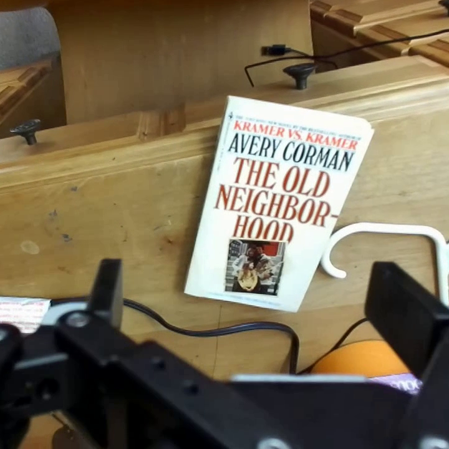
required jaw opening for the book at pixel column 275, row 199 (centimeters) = 10.6
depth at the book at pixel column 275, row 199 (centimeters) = 36.0
